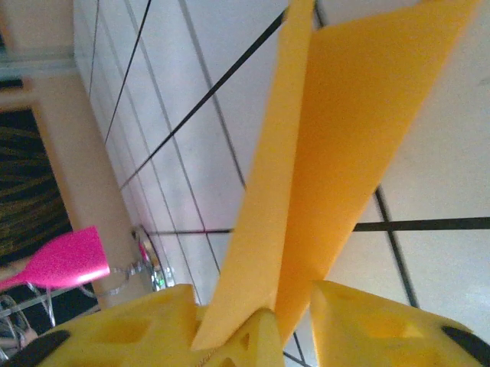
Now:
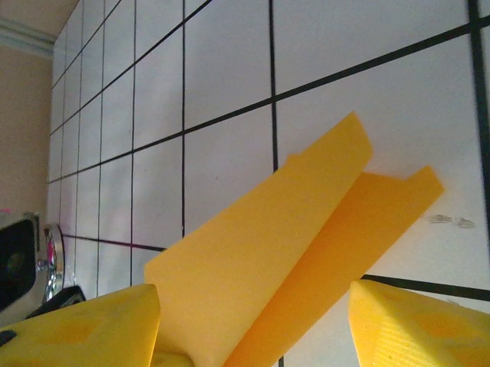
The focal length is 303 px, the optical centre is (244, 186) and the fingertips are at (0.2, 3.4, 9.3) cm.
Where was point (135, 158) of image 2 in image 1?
[177, 140]
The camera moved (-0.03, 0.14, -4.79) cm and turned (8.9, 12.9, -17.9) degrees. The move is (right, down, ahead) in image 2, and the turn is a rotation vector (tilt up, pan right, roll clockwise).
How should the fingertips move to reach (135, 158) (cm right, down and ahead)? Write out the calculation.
Match in image 1: (177, 140)
Lens distortion: small
Without the rotation = (177, 140) rotated by (-8.9, -12.9, 17.9) degrees = (115, 155)
Disparity in x = 115 - 135 = -20 px
Pixels from centre = 115 - 244 = -129 px
Depth = (focal length * move right - pixels from centre * move ahead) / disparity = (303 * (-0.03) - (-129) * (-4.79)) / (-20) = (-9.09 - 617.91) / (-20) = -627 / (-20) = 31.4 cm
Right of the camera = (x - centre x) * depth / focal length = (135 - 244) * 31.4 / 303 = -11.3 cm
Down from the camera = (y - centre y) * depth / focal length = (158 - 186) * 31.4 / 303 = -2.9 cm
From the fingertips = (right, down, depth) - fingertips = (-11.3, -2.9, 31.4) - (0.2, 3.4, 9.3) = (-11.5, -6.3, 22.1) cm
Would closing now pinch that exact spot? no
